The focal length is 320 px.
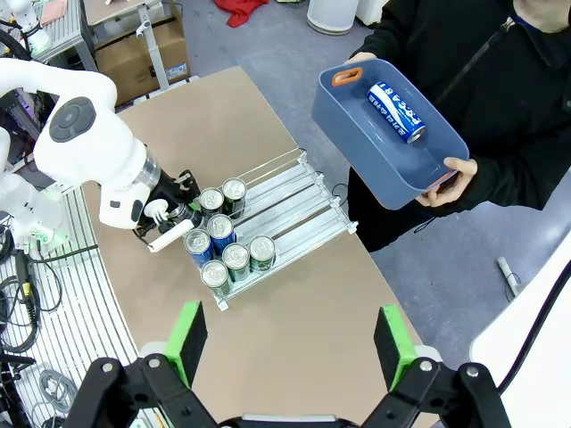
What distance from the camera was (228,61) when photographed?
212.9cm

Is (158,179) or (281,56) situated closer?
(158,179)

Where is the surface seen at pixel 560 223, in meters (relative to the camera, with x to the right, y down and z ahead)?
(2.302, -0.001, 1.947)

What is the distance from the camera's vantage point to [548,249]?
1.85 m

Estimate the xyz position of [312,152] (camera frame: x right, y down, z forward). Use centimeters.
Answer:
(17.5, -43.1, 192.3)

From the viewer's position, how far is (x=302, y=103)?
204.3cm

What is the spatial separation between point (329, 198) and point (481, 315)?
153.6 cm

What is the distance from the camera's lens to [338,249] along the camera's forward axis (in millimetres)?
767

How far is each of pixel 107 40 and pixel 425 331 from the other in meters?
2.67

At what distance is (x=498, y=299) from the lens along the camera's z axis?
1.71 metres

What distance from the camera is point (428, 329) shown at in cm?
162.7

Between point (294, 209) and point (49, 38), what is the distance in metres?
1.63

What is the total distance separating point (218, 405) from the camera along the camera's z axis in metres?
0.62

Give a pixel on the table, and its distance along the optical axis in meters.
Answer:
[294, 295], 0.721 meters

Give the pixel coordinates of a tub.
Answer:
(357,125)

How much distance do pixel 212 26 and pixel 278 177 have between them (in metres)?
2.20

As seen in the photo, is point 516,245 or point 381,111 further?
point 516,245

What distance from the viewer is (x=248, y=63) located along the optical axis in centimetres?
212.9

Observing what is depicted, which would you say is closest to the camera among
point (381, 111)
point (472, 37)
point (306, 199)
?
point (472, 37)
